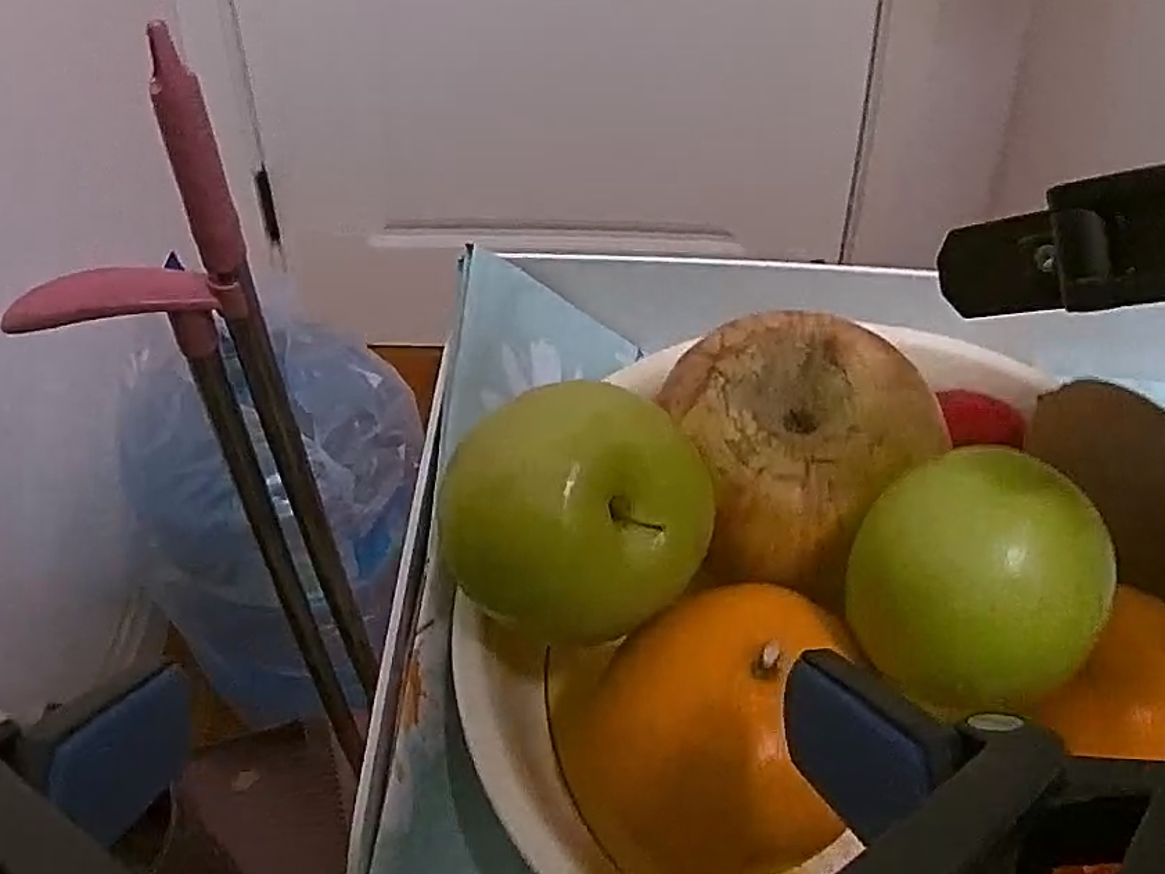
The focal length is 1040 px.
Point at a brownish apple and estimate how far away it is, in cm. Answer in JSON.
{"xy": [804, 414], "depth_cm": 21.6}
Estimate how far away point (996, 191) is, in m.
1.185
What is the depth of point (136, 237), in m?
1.085
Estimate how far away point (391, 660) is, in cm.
20.6
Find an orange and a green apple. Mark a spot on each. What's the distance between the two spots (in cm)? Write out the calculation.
Orange: pixel (673, 758), depth ≈ 18.0 cm
Green apple: pixel (572, 502), depth ≈ 18.7 cm
Difference across the image ≈ 5.0 cm
Depth difference = 18.7 - 18.0 = 0.7 cm
Straight-line distance = sqrt(difference across the image^2 + depth difference^2) = sqrt(5.0^2 + 0.7^2) = 5.0 cm
